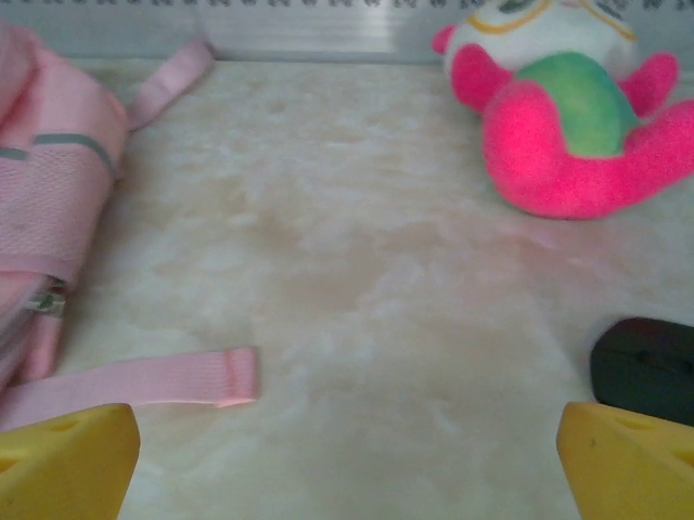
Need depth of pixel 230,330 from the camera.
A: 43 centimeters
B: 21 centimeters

B

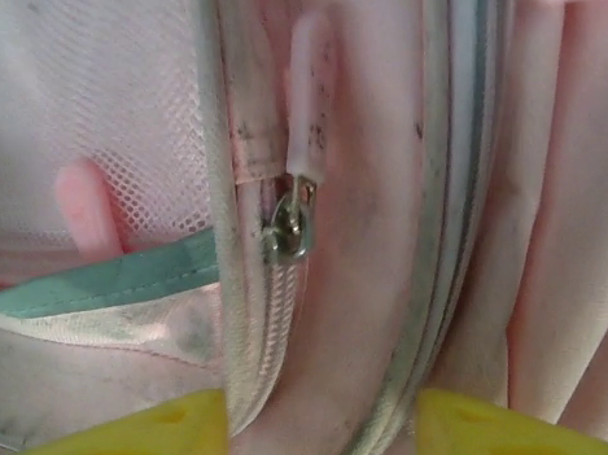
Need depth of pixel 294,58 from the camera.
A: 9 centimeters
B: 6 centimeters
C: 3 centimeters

A

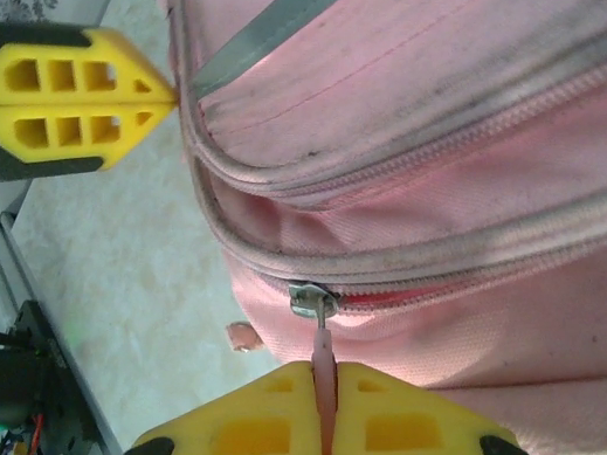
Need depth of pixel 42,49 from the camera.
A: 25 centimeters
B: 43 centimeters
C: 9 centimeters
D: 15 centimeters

D

